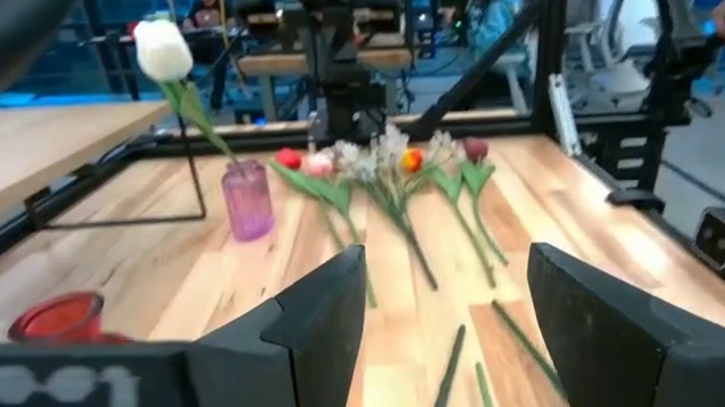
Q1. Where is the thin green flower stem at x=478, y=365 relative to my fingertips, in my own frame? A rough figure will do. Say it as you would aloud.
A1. One inch right, seven inches down, six inches forward

